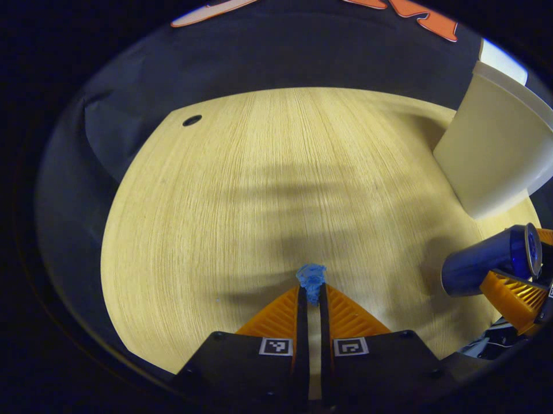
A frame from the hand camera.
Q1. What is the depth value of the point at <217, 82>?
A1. 35.0 cm.

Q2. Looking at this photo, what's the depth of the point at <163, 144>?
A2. 30.0 cm.

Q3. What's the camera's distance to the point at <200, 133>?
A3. 29.2 cm.

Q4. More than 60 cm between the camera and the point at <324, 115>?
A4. No.

